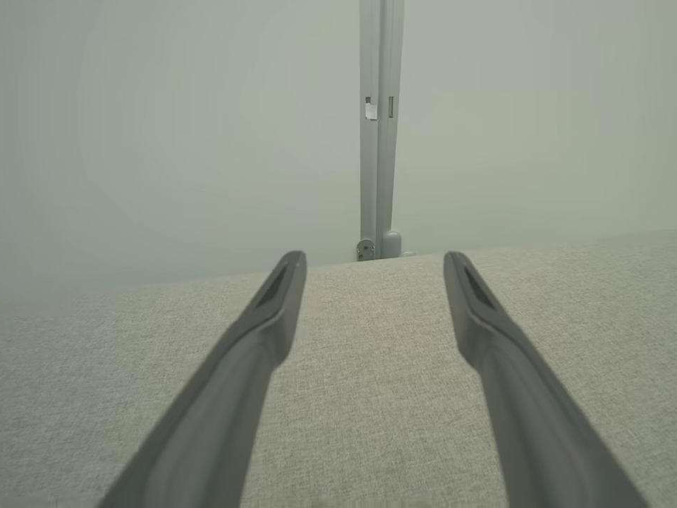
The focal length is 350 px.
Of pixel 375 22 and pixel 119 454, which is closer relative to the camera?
pixel 119 454

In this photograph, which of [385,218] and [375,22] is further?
[385,218]

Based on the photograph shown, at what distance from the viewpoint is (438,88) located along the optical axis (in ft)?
1.888

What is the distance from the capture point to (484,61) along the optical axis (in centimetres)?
56.2

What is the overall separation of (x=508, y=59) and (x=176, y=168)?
0.595 meters

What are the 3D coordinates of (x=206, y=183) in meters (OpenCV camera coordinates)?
(-0.218, -0.119, 0.586)

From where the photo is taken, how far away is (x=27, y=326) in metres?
0.296

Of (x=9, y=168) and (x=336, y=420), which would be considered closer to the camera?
(x=336, y=420)

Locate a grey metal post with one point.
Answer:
[376, 127]

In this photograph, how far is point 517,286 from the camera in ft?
1.029

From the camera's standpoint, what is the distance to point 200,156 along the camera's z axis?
1.852 feet

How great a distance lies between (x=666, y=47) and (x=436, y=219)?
560mm

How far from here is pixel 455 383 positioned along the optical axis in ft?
0.712

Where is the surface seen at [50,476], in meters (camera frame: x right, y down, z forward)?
(-0.148, 0.115, 0.181)

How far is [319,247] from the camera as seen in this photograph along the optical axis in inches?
26.71

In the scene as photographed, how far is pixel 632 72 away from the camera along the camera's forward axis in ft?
1.971

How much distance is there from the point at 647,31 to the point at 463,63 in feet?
1.242

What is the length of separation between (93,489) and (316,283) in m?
0.209
